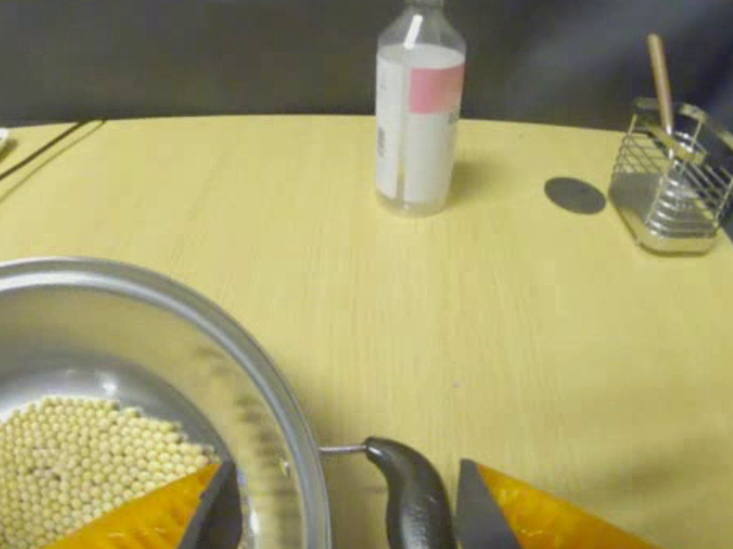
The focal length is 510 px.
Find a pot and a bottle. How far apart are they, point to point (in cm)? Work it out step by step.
Pot: at (34, 328), depth: about 23.4 cm
Bottle: at (418, 96), depth: about 32.2 cm
Offset across the image: about 27.0 cm
Depth offset = 32.2 - 23.4 = 8.8 cm
Distance = sqrt(offset across the image^2 + depth offset^2) = sqrt(27.0^2 + 8.8^2) = 28.4 cm
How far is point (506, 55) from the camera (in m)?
0.452
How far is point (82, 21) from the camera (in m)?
0.447
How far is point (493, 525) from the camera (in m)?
0.113
